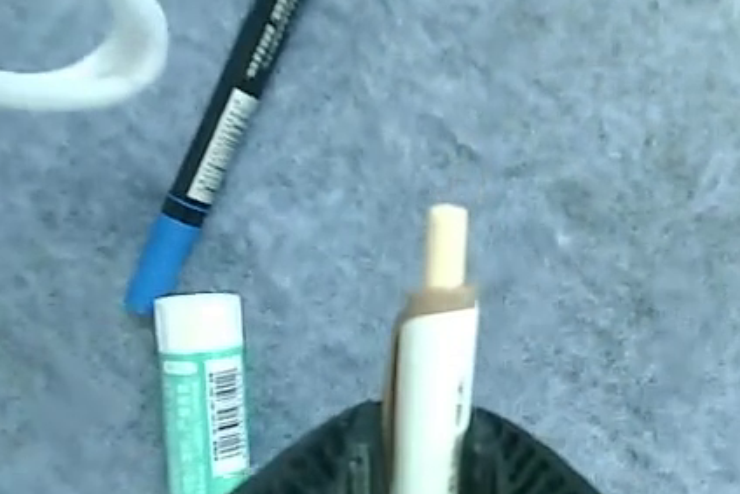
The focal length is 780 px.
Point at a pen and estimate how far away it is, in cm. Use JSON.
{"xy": [431, 334], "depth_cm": 11.4}
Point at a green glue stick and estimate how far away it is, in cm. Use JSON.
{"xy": [203, 400], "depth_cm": 18.5}
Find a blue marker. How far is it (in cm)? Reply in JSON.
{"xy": [245, 70], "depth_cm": 18.4}
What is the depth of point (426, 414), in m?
0.117
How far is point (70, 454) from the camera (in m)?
0.204
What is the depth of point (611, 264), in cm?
19.4
